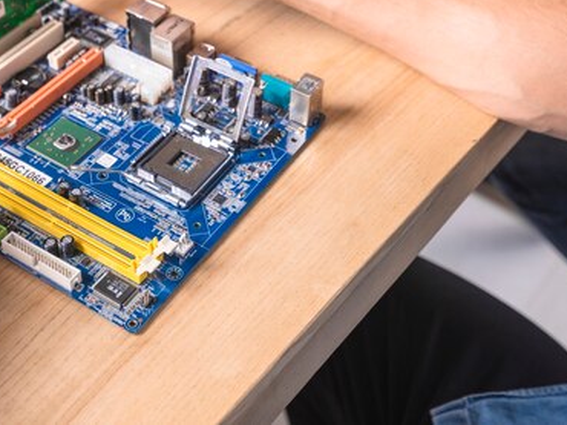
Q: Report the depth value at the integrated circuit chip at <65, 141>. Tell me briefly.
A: Looks like 0.769 m.
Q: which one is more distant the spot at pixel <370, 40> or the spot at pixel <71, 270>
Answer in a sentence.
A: The more distant is the spot at pixel <370, 40>.
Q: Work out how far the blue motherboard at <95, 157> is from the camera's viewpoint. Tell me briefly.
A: Roughly 0.763 m.
